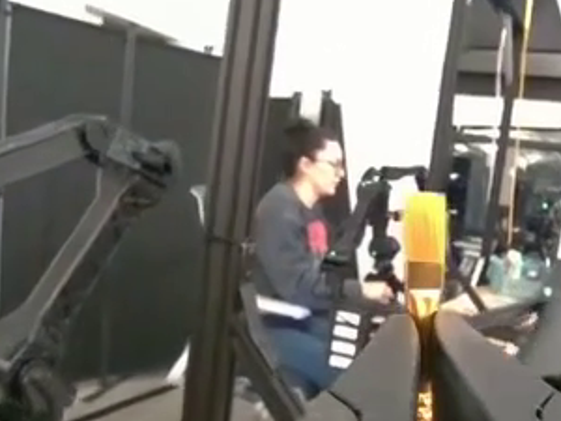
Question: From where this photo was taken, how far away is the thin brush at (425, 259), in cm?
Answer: 10.6 cm

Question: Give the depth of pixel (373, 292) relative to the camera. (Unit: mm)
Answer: 1793 mm

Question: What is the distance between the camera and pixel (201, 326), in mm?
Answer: 527 mm

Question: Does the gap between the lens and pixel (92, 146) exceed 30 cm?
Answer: yes

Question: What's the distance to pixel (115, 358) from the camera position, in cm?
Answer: 303.8 cm

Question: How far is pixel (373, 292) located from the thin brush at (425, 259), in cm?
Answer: 172.2 cm

